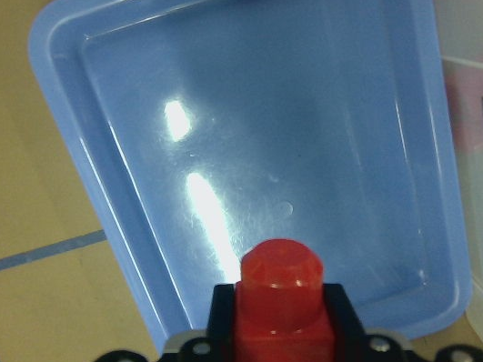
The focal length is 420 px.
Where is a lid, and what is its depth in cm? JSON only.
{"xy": [246, 95], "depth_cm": 31.5}
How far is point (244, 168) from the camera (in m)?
0.331
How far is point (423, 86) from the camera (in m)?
0.299
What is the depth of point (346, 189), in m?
0.342
